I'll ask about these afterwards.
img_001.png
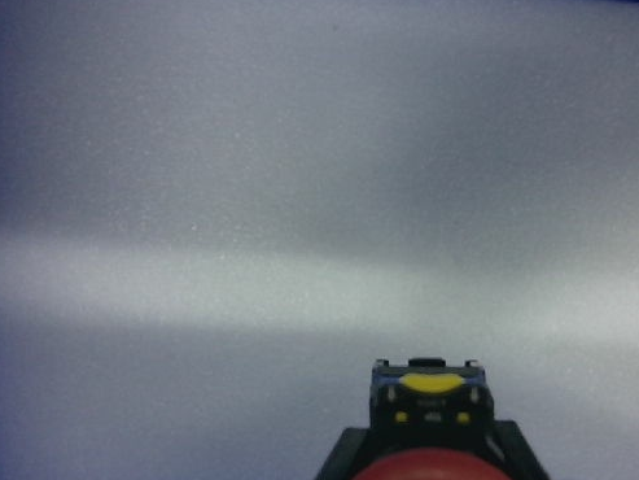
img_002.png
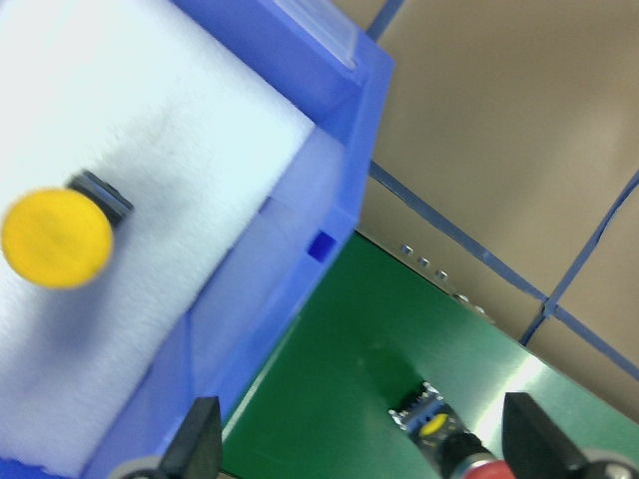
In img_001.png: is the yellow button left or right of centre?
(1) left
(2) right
(2) right
